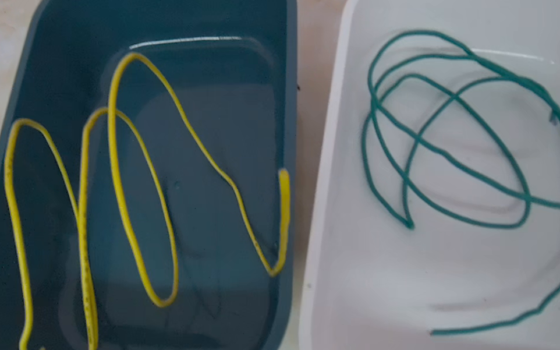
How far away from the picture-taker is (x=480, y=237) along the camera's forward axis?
0.23 metres

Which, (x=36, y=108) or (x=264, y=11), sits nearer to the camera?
(x=36, y=108)

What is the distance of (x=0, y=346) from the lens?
0.18 m

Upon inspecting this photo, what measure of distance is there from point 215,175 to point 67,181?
0.323ft

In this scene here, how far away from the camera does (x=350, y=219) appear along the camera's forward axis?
0.790 ft

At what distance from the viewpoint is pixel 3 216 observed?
202 millimetres

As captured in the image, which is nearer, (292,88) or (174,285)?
(292,88)

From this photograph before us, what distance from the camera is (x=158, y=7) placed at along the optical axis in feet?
0.91

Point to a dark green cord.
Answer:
(485, 149)

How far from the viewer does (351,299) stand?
0.736 ft

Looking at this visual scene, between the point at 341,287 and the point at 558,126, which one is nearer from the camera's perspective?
the point at 341,287

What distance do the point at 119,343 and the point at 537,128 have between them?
28.3 centimetres

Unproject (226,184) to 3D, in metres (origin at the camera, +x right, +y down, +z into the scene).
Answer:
(-0.036, 0.007, 0.257)

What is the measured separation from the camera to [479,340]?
213mm

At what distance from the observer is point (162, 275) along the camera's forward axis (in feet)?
0.78

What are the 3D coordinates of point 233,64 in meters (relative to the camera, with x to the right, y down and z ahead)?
(-0.035, -0.074, 0.290)

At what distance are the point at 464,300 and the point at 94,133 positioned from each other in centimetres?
26.3

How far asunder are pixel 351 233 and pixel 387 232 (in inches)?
0.85
